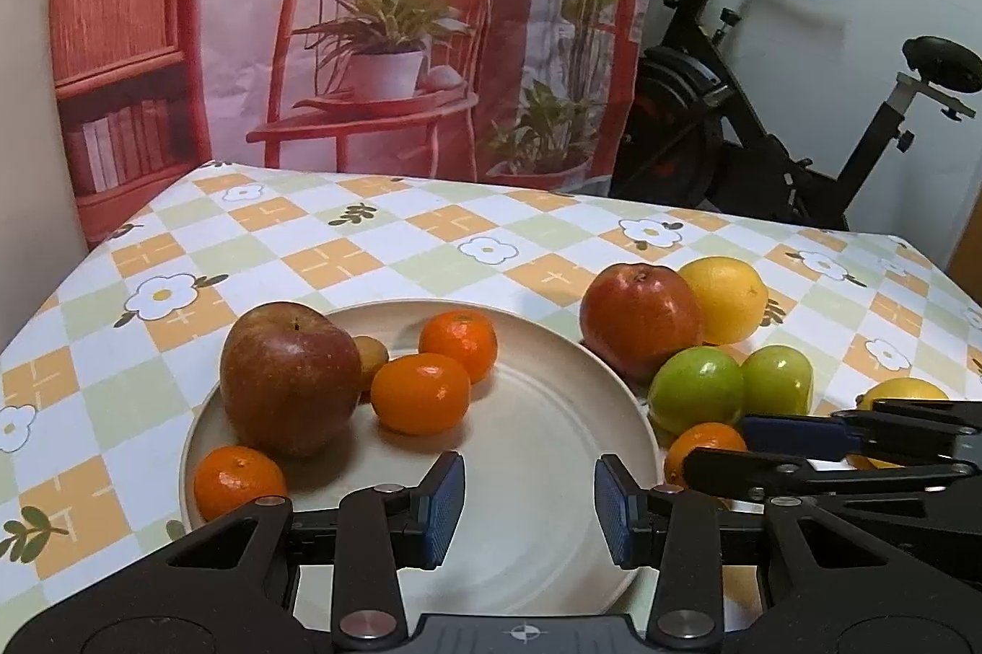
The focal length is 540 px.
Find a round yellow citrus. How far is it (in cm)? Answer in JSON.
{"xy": [731, 295], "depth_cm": 30.2}
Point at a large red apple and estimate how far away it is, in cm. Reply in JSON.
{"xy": [291, 369], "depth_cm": 19.0}
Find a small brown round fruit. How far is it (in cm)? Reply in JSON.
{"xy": [379, 350], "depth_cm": 25.4}
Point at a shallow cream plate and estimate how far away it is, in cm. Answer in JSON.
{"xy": [527, 551], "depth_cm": 19.9}
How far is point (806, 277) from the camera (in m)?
0.441
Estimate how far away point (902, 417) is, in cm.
18.8
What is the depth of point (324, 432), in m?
0.204
